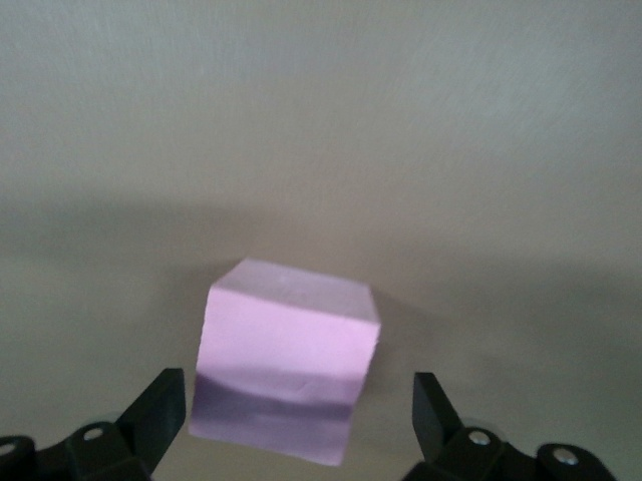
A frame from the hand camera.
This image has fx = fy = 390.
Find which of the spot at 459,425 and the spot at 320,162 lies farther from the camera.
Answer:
The farther one is the spot at 320,162.
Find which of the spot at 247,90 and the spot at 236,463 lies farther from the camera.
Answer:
The farther one is the spot at 236,463.
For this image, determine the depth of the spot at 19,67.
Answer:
Looks like 17.9 cm.
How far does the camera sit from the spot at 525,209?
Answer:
That's 18.6 cm.
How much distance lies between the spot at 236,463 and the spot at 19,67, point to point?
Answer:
approx 23.3 cm
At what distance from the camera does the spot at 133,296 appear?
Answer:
20.3 cm, roughly.
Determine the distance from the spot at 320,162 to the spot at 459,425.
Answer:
~12.3 cm
